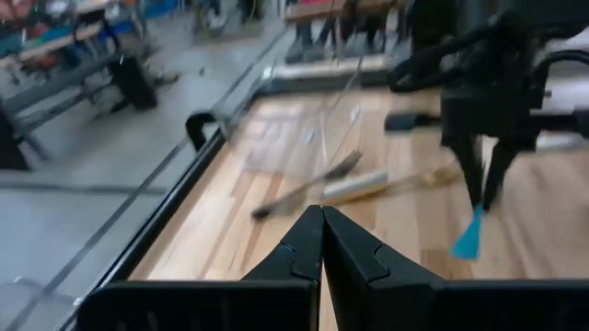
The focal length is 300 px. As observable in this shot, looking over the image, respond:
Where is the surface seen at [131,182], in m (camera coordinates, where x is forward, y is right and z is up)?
(2.144, -1.194, -0.104)

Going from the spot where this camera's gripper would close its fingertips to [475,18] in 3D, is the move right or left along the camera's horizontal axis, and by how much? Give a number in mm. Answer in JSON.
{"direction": "right", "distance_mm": 129}

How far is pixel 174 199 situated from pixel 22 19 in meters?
3.822

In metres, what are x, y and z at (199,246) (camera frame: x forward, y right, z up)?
(0.363, -0.118, -0.096)

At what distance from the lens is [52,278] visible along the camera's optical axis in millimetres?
1549

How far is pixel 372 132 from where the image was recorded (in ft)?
1.604

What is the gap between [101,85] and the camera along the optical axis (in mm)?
3462

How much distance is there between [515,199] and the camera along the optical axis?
0.327 meters

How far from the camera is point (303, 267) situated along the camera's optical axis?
0.063 m

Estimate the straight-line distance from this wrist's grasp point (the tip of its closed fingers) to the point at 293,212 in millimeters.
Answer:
273

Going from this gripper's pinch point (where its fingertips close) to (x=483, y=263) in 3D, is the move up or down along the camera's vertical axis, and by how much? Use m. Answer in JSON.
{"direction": "down", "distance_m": 0.071}

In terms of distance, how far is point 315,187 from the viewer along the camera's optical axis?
1.344 feet

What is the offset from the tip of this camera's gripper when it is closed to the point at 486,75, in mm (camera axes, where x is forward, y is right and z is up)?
(110, 131, 88)

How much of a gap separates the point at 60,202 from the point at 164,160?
2.504 feet

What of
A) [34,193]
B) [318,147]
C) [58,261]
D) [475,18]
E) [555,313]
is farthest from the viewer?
[34,193]

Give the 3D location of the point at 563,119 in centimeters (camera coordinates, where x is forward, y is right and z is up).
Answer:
(22.4, 20.3, 3.7)

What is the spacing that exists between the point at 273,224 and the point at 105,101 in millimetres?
4009

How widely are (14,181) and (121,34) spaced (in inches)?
86.21

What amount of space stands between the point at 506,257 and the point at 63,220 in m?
2.409

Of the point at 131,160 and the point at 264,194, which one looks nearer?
the point at 264,194

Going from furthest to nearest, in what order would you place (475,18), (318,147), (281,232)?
(318,147) > (281,232) > (475,18)

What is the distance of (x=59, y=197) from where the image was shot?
2.180 metres

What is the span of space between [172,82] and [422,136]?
3.960 m

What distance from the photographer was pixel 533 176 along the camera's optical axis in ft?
1.147

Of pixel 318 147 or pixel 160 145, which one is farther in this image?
pixel 160 145

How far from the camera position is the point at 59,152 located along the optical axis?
2.819 meters
